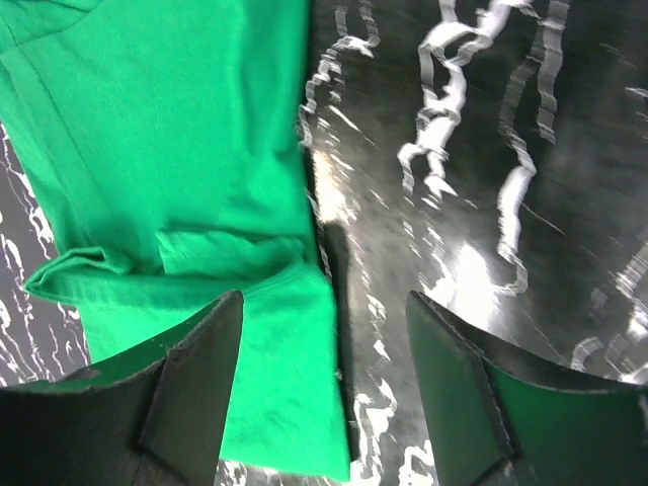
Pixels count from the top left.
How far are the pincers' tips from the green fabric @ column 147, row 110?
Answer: 180 mm.
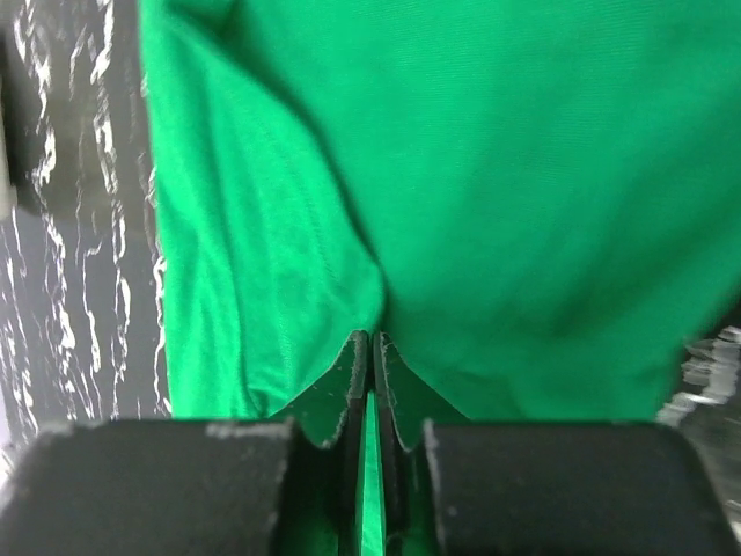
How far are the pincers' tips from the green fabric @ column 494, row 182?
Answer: 63 mm.
